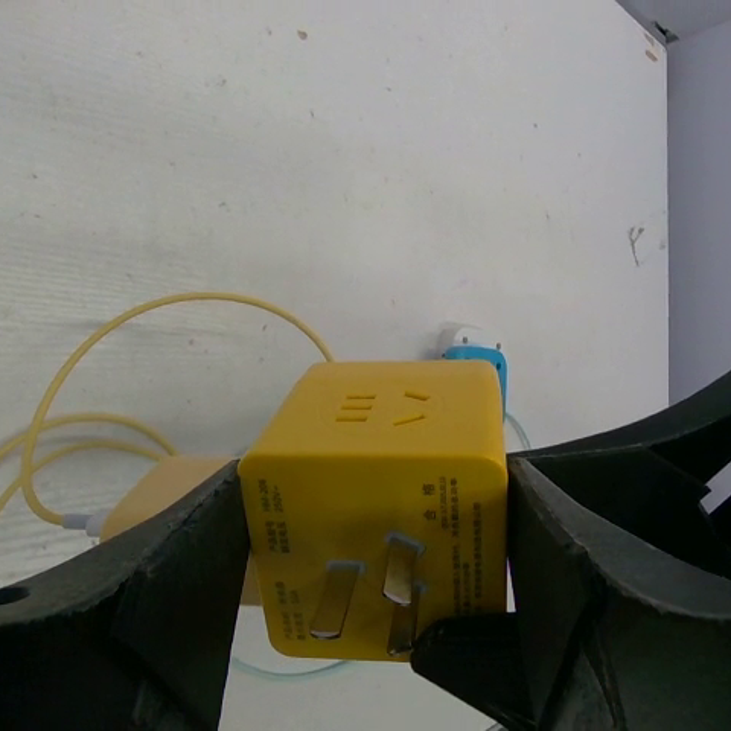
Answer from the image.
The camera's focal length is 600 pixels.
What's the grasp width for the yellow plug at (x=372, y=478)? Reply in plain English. The real-world width of the yellow plug at (x=372, y=478) is close to 2.2 in.
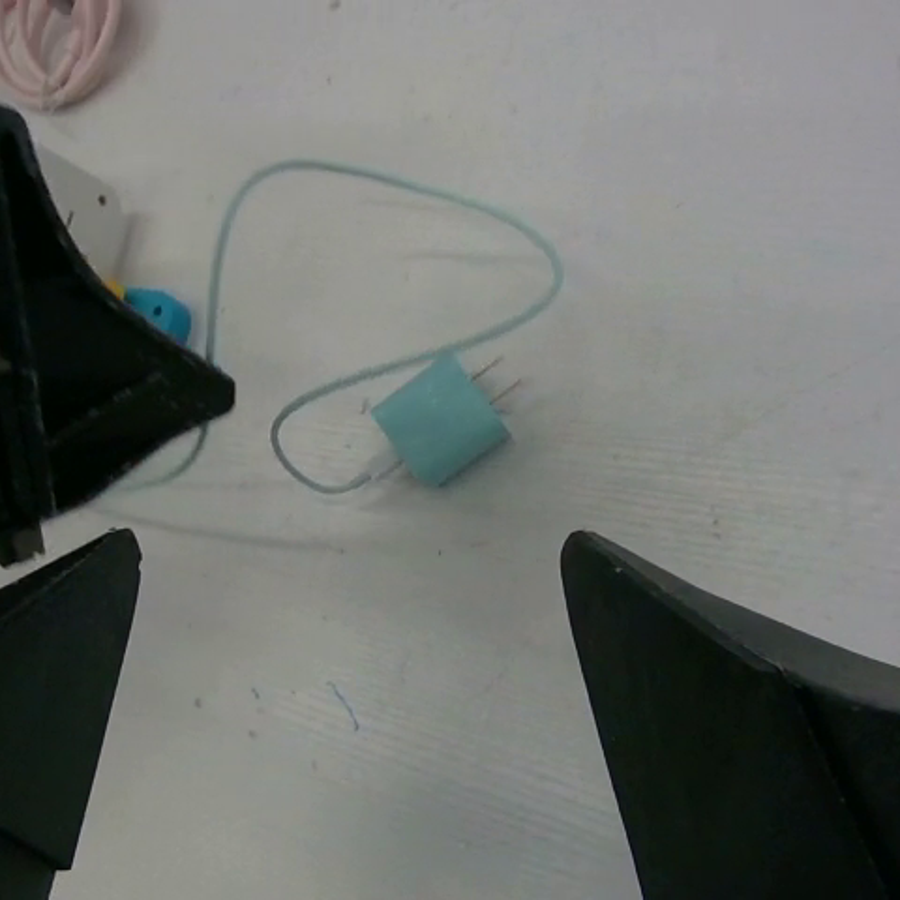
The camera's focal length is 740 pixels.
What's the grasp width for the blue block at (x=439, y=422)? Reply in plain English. The real-world width of the blue block at (x=439, y=422) is close to 1.7 in.
